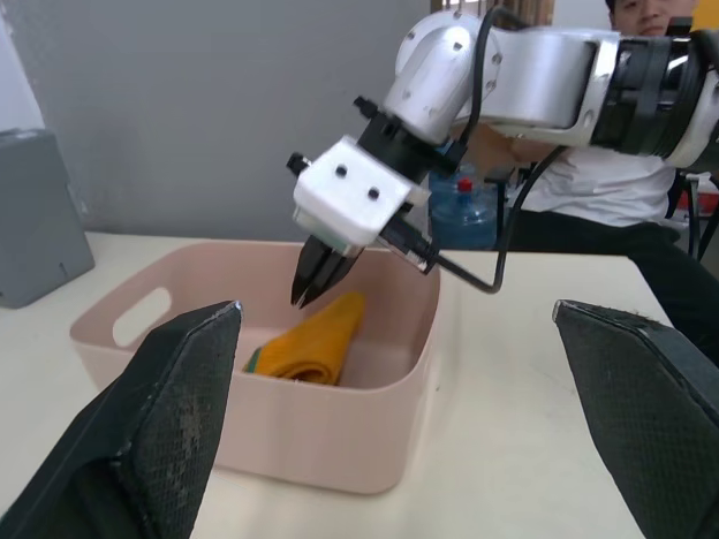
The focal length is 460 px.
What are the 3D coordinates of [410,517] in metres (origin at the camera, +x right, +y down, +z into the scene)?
(0.030, 0.145, 0.264)

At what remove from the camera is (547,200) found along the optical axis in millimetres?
1154

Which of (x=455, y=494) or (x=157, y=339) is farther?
(x=455, y=494)

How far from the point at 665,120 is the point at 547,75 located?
0.218 feet

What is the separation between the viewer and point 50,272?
0.535 metres

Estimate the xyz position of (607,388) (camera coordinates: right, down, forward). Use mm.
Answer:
(45, 21, 81)

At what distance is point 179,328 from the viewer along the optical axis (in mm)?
78

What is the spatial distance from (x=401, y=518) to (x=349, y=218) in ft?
0.581

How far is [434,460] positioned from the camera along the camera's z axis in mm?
297

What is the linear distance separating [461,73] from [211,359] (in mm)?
226

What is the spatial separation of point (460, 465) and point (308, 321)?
0.485 ft

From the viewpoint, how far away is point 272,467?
280 mm

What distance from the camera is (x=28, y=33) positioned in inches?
22.93

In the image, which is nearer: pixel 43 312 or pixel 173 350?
pixel 173 350

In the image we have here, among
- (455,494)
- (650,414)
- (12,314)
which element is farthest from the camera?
(12,314)

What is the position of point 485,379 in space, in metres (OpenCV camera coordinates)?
(0.099, 0.086, 0.357)

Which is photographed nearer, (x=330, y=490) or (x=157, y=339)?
(x=157, y=339)

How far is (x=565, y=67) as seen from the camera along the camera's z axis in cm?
24.4

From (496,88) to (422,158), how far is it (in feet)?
0.187

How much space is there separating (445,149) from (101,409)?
24.5cm

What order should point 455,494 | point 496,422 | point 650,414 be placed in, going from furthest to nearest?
point 496,422, point 455,494, point 650,414

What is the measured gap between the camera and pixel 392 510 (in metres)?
0.268

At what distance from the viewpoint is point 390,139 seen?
0.873 feet
